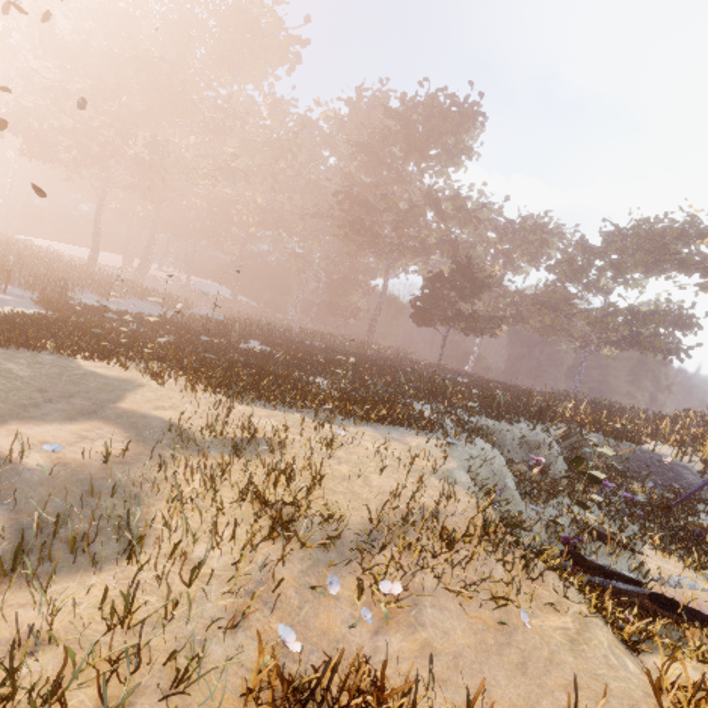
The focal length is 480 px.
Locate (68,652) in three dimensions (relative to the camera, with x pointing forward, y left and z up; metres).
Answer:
(2.94, 1.80, -1.87)

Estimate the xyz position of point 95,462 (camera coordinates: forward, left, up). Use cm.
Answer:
(656, 363, -151)

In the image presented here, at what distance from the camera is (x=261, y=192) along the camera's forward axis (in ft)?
200

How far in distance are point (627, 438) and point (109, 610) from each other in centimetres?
2076

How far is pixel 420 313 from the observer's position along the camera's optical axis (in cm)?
3734

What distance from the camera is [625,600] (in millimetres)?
6648

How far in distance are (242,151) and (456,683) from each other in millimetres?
55880

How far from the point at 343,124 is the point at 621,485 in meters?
60.9

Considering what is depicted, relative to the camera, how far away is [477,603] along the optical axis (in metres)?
5.59

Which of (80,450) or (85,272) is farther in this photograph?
(85,272)

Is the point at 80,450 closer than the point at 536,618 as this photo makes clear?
No

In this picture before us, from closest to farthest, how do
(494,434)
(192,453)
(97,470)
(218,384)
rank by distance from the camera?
(97,470) → (192,453) → (218,384) → (494,434)

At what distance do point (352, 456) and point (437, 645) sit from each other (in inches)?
154

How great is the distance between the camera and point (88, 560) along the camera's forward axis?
4352 millimetres

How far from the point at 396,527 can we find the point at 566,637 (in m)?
2.14

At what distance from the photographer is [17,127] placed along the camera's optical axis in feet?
126

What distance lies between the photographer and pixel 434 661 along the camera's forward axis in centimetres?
465

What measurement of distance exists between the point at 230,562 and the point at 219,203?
72.1 metres

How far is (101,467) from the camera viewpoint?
21.2 feet

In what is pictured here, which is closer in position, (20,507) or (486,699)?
(486,699)

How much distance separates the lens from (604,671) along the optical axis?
5.08m

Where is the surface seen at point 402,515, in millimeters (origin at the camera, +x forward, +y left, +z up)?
(6411, -609, -2113)

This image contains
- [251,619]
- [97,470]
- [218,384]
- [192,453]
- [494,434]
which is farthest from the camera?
[494,434]
